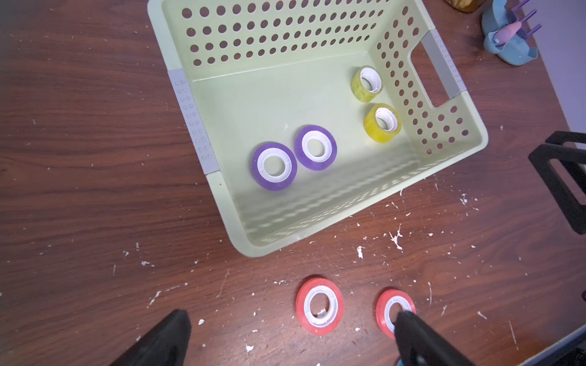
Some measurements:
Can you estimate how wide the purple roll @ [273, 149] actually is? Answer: 5 cm
